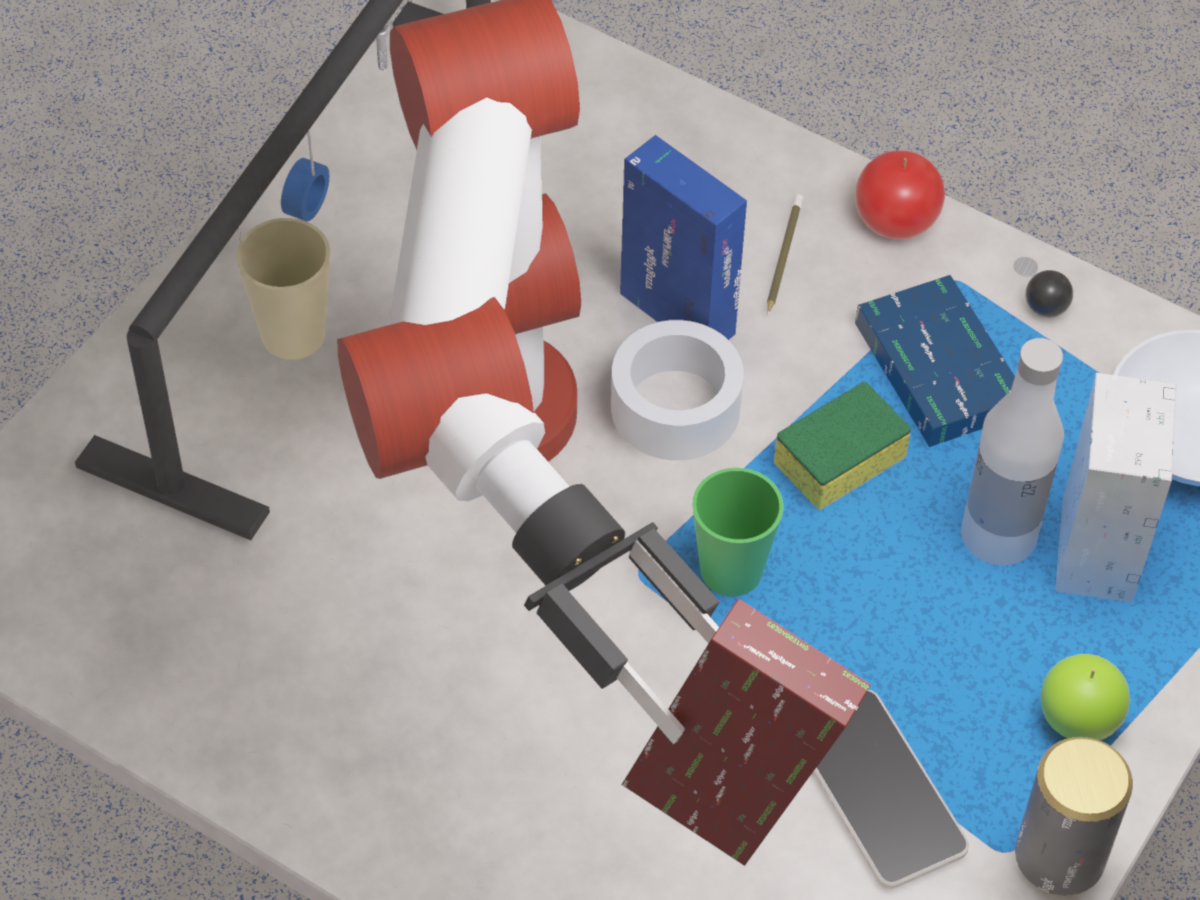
distance from camera to the sponge at (842, 445)?
=> 2.14m
I want to know how far the box at (680, 239) is from the camera.
=> 2.15m
How much distance separates the camera from the ball at (1049, 293)?
=> 2.24m
